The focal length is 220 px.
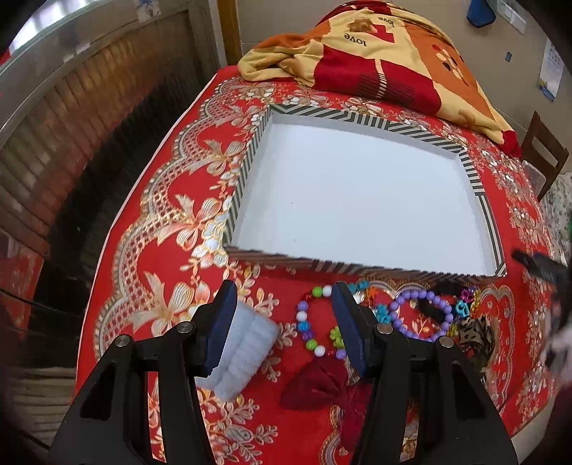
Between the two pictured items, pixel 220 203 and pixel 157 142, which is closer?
pixel 220 203

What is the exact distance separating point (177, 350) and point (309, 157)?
262mm

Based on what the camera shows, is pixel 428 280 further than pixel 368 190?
No

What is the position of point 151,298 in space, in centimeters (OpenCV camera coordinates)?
(-14.0, 6.8, 19.6)

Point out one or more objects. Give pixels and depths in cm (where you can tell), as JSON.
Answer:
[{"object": "dark red bow", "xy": [322, 386], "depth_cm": 14.9}, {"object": "multicolour bead bracelet", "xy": [304, 322]}, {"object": "purple bead bracelet", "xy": [415, 304]}, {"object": "red floral cloth", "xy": [172, 229], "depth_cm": 23.2}, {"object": "shallow striped-rim box", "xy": [250, 168], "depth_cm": 24.2}]

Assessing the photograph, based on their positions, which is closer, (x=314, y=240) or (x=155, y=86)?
(x=314, y=240)

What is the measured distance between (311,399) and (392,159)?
1.008 feet

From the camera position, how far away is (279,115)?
293 millimetres

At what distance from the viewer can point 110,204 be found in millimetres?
324

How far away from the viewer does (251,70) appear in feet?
1.217

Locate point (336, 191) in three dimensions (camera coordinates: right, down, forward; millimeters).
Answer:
(63, -50, 249)

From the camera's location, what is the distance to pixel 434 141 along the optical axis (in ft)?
0.890

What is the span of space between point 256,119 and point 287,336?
31.2cm

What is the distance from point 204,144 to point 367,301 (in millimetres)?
297

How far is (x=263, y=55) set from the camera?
36.3 cm

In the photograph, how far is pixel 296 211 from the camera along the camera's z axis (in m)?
0.237

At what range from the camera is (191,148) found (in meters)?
0.292

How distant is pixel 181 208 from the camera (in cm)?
24.4
